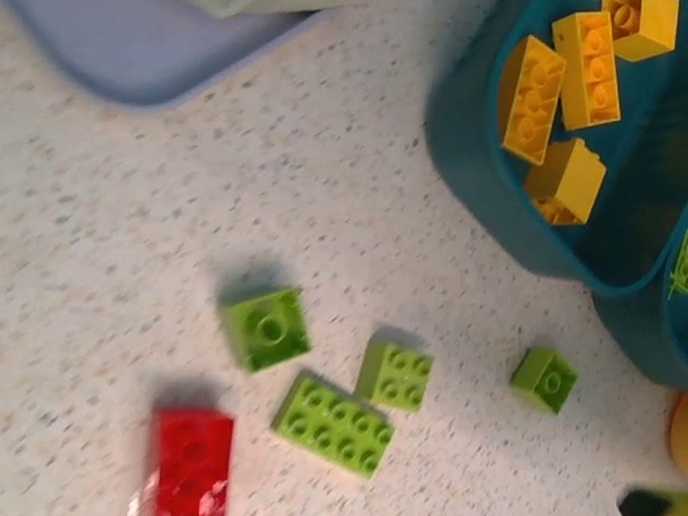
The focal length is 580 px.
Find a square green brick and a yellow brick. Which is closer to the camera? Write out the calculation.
Square green brick: at (263, 326), depth ≈ 26.2 cm
Yellow brick: at (530, 86), depth ≈ 32.7 cm
Comparison: 26.2 < 32.7
Closer: square green brick
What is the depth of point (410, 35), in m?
0.307
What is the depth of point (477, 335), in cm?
35.9
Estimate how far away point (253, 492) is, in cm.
28.9
